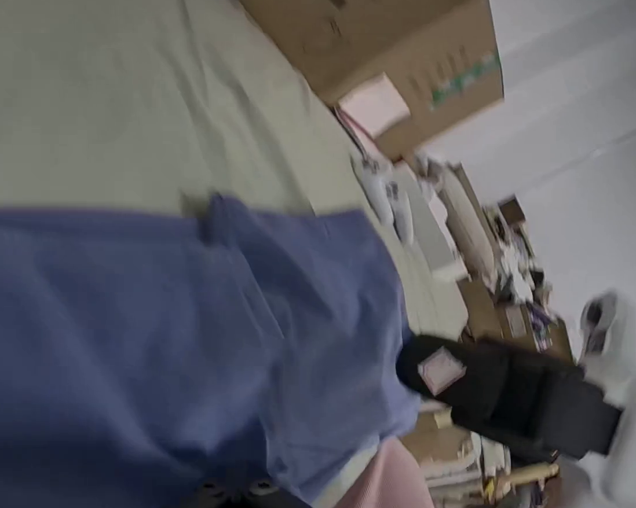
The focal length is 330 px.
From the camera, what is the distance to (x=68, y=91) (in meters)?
0.16

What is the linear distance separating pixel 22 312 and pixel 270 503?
105 mm

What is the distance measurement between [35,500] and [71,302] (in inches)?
2.97

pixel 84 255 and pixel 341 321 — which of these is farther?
pixel 341 321

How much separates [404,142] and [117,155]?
3.366ft

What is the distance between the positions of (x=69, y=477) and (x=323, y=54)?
88.4cm

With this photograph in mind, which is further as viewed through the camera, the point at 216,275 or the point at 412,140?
the point at 412,140

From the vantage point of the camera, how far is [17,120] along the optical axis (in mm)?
119

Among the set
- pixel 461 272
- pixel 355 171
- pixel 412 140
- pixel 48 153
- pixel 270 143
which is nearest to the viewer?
pixel 48 153

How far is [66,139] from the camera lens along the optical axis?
14.1 centimetres

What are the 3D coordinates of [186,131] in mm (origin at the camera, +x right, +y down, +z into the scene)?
(-94, -99, 233)

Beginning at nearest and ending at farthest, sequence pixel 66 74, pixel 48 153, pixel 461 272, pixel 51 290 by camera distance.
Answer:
pixel 51 290 → pixel 48 153 → pixel 66 74 → pixel 461 272

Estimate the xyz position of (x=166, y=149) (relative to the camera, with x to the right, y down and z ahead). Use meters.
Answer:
(-0.097, -0.075, 0.202)

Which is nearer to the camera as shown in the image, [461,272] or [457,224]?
[461,272]

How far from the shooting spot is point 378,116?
2.865ft

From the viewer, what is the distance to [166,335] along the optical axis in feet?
0.41

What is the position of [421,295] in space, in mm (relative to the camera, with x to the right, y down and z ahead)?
(180, 64, 556)

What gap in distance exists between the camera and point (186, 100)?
0.847ft

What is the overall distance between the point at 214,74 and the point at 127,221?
27.2cm

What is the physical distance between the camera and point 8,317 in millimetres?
76

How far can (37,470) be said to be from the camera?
0.198 ft

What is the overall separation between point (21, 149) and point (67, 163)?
2.7cm

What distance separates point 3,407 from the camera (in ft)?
0.20
